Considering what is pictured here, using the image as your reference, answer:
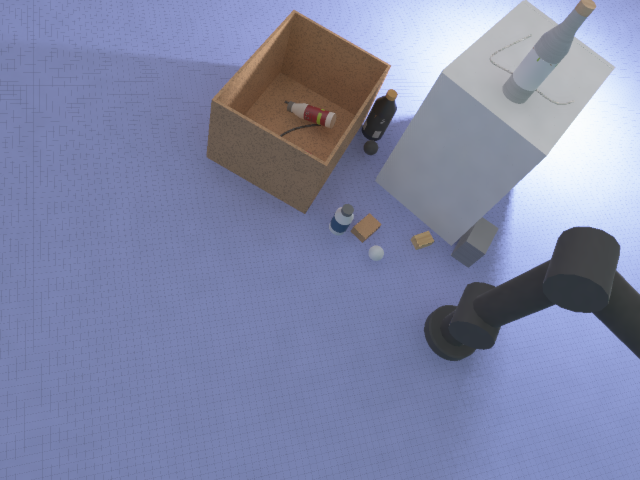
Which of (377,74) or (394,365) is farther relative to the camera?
(377,74)

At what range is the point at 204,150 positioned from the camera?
1346 mm

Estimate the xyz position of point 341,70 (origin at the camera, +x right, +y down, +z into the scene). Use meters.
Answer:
(0.060, -0.474, 1.427)

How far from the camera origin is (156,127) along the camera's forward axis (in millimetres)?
1342

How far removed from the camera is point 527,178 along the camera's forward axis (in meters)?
1.596

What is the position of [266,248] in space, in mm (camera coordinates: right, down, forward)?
(-132, 21, 1261)

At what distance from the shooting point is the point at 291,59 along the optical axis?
1.478 m

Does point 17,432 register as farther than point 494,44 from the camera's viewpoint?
No

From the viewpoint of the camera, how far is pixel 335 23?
1702 millimetres

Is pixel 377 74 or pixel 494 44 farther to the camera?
pixel 377 74

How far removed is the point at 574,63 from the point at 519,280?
591 mm

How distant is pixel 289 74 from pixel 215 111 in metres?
0.430

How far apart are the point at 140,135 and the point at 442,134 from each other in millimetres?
761

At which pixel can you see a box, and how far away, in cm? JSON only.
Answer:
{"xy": [366, 227], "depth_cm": 133.1}

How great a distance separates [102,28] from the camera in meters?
1.447

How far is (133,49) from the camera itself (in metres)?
1.440

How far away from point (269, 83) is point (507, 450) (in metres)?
1.152

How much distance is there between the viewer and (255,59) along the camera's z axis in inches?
49.47
